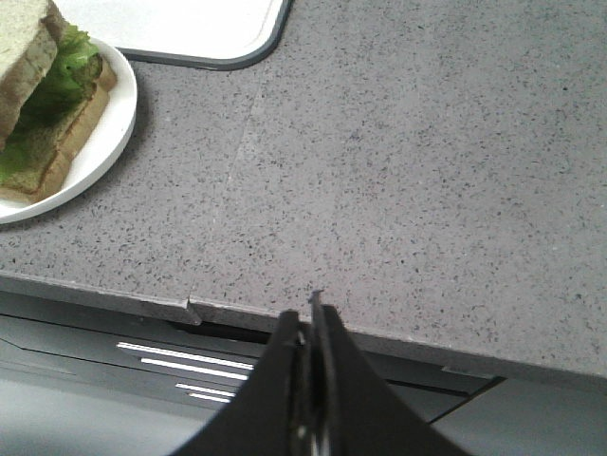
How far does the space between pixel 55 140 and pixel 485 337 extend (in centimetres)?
30.7

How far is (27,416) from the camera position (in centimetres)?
112.7

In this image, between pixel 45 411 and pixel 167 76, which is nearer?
pixel 167 76

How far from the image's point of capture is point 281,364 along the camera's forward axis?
0.086 meters

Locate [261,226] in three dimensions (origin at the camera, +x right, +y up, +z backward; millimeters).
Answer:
(-26, -6, -312)

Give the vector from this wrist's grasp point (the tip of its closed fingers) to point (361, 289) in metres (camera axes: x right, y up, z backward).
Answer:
(0.035, -0.012, -0.170)

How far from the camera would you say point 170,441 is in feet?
3.529

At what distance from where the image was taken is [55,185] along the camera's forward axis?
12.61 inches

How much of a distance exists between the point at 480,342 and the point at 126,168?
0.262 meters

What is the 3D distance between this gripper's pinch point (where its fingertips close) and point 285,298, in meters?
0.170

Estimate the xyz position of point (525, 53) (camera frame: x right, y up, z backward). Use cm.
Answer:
(18.3, 13.2, -38.2)

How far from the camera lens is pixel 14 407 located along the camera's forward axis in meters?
1.141

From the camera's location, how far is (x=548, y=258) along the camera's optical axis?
29.1 centimetres

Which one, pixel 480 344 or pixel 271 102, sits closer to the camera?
pixel 480 344

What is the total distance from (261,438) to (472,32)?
40.9cm

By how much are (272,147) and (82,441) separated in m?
1.053

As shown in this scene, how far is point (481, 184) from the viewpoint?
12.62 inches

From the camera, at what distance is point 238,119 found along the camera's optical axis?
359 mm

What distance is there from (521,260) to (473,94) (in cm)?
14.0

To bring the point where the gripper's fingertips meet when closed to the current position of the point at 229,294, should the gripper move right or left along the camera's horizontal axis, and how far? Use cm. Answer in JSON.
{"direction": "left", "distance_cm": 4.6}

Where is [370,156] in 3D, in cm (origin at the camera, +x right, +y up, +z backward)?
(5.0, 4.4, -33.6)

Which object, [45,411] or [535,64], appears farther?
[45,411]

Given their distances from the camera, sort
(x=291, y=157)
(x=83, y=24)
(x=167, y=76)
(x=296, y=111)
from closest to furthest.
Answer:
1. (x=291, y=157)
2. (x=296, y=111)
3. (x=167, y=76)
4. (x=83, y=24)

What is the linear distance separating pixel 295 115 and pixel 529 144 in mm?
171

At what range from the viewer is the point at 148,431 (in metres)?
1.088

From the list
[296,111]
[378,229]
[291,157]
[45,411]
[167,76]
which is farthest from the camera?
[45,411]

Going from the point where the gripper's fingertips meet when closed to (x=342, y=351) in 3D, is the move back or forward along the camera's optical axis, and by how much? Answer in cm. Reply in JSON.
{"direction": "back", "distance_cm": 2.7}
